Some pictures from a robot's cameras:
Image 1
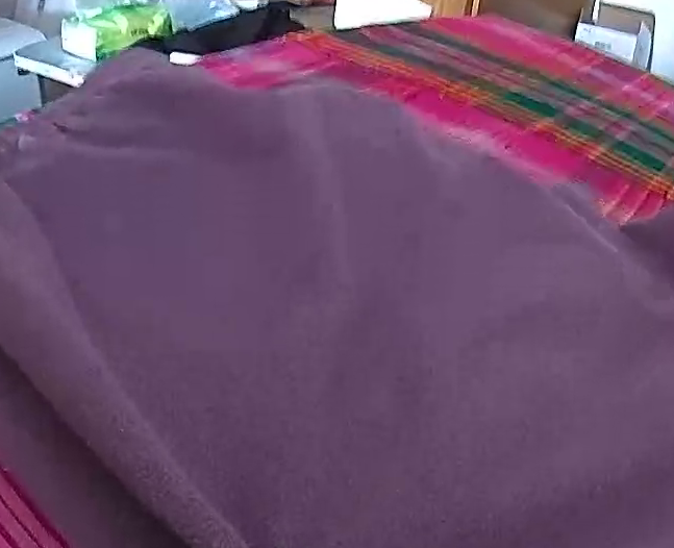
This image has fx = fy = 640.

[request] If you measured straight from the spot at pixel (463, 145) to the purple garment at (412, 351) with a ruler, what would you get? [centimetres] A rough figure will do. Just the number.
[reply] 10
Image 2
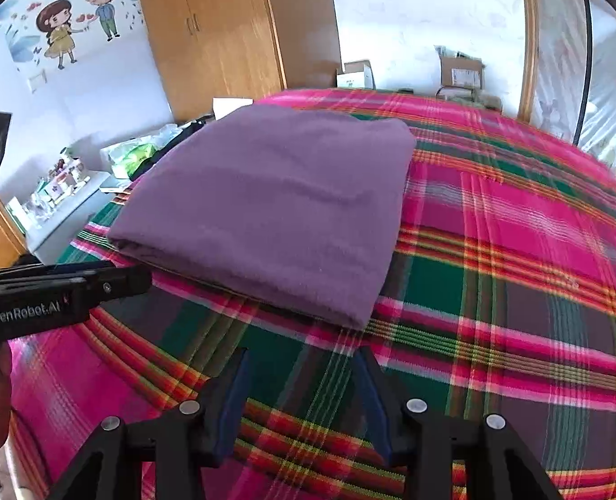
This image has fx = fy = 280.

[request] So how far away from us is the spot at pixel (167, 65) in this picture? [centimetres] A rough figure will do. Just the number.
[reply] 116
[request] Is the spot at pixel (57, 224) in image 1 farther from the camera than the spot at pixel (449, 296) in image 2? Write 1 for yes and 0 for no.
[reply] 1
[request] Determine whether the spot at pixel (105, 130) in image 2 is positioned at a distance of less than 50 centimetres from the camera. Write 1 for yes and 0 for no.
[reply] 0
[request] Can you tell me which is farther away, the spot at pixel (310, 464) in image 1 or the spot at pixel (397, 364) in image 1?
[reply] spot at pixel (397, 364) in image 1
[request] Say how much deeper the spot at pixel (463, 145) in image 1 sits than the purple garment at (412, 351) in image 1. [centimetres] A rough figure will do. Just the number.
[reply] 7
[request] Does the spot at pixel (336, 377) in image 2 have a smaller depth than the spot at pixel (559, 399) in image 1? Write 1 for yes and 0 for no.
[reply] 1
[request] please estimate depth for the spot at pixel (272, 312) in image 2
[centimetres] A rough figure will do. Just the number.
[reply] 16
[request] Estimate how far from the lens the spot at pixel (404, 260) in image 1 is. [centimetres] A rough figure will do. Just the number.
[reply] 19
